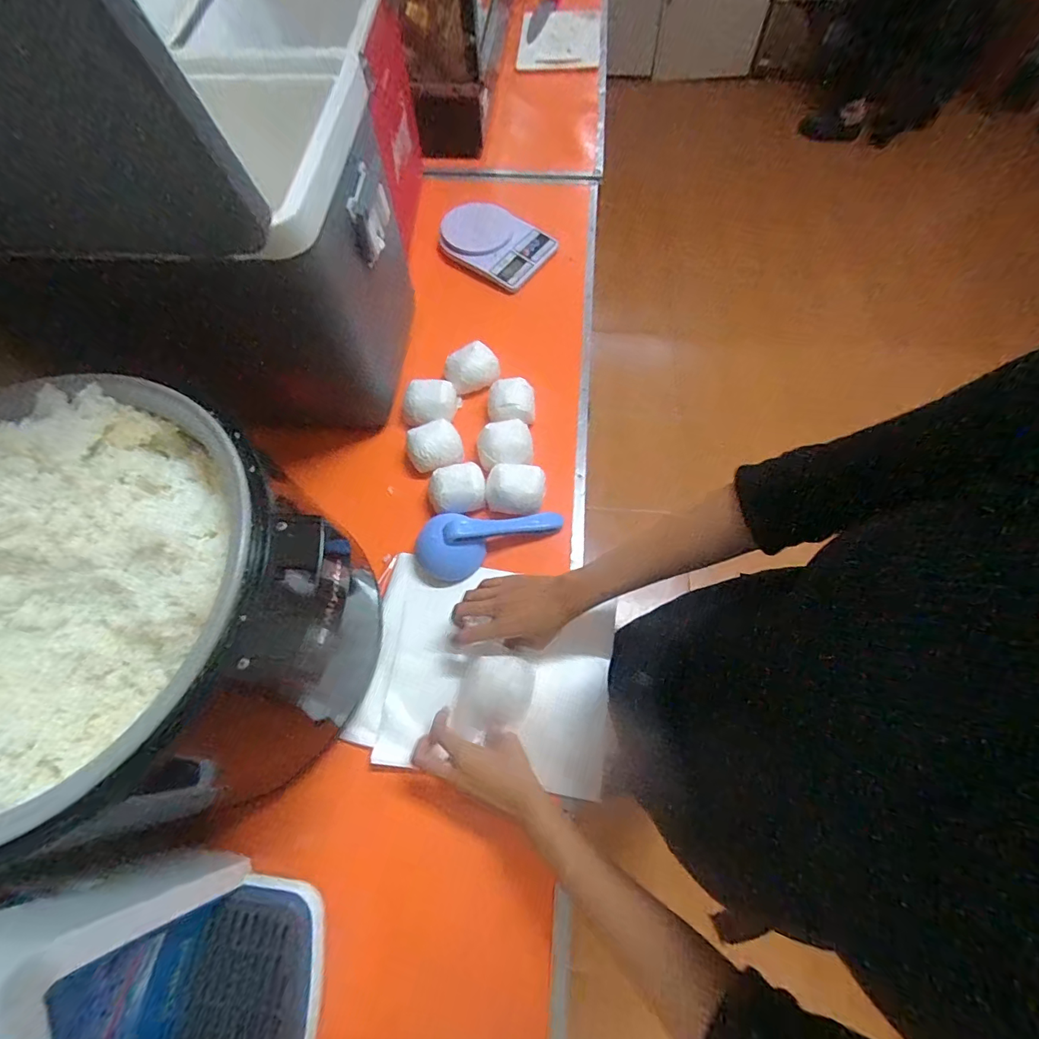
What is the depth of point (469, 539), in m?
0.606
